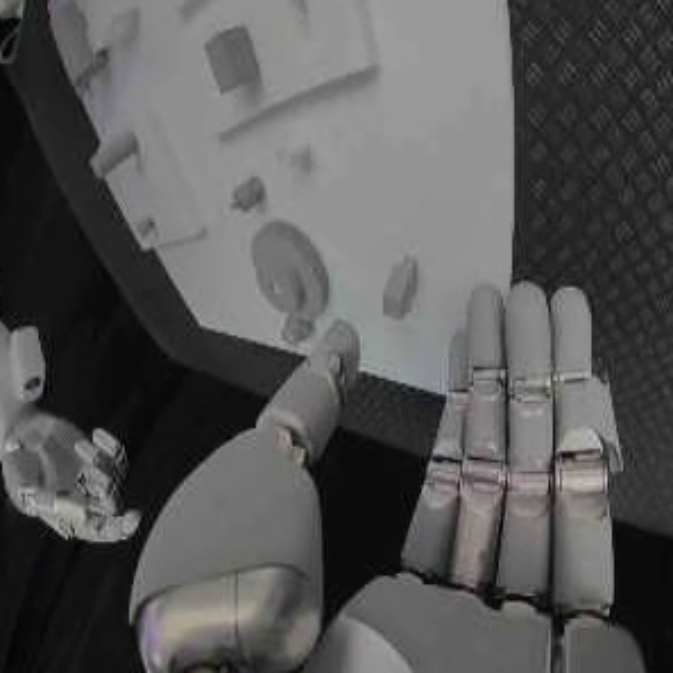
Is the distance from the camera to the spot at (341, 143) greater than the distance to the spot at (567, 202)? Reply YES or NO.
YES
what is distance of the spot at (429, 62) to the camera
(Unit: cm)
9.8 centimeters
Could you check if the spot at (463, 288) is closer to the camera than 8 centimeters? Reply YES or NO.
NO
